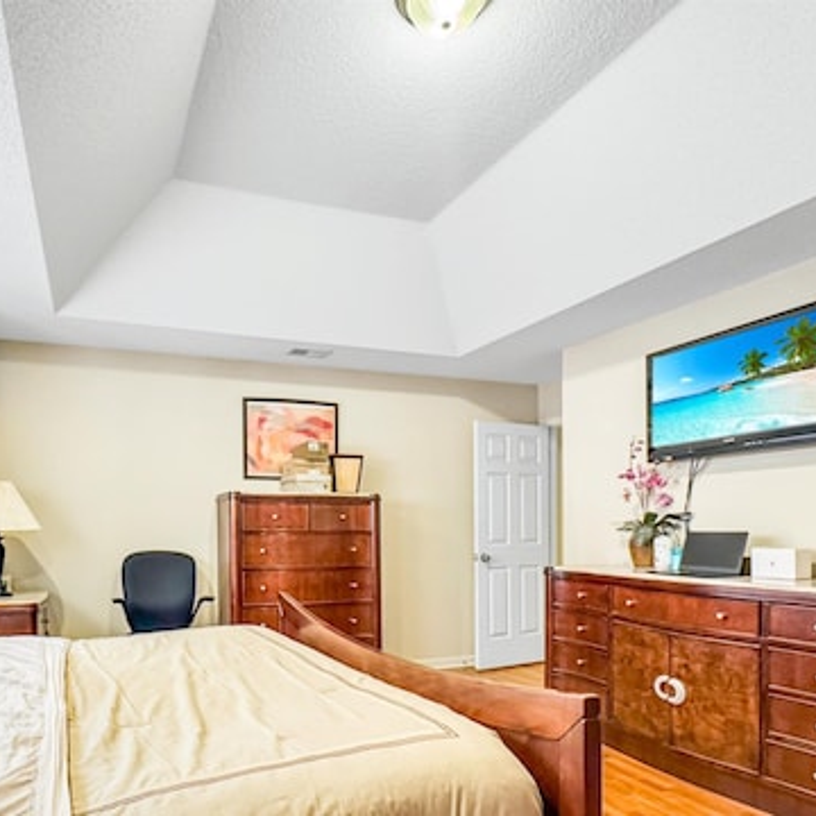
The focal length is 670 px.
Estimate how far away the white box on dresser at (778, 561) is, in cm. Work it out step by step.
Edges: (750, 562), (813, 565)
True span ≈ 28.1 cm
Span in pixels = √((813 - 750)² + (565 - 562)²) = 63 px
Depth = focal length · true span / span in pixels = 670 · 28.1 / 63 = 298.8 cm
